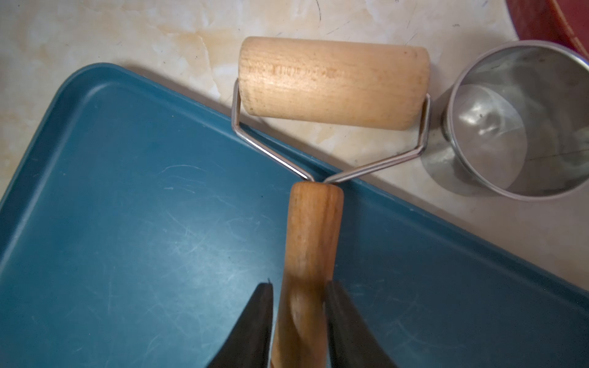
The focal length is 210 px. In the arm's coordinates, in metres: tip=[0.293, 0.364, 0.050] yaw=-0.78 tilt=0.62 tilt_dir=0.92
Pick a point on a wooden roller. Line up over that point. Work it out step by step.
Wooden roller: at (333, 82)
Going straight down, the gripper lands at: (297, 298)
Gap right in the image ≈ 0.017 m
Gap up in the image ≈ 0.097 m
Image right, in the arm's axes = (cos(yaw), sin(yaw)) = (cos(-0.78), sin(-0.78)) = (0.711, -0.703)
Image up, in the arm's axes = (-sin(yaw), cos(yaw)) = (0.703, 0.711)
Move = gap right * image right + gap up * image up = 0.017 * (0.711, -0.703) + 0.097 * (0.703, 0.711) = (0.080, 0.057) m
New position = tip + move = (0.293, 0.364) + (0.080, 0.057) = (0.373, 0.421) m
Distance to move = sqrt(0.080^2 + 0.057^2) = 0.098 m
Lined up already (within 0.02 m)? 0.098 >= 0.02, so no
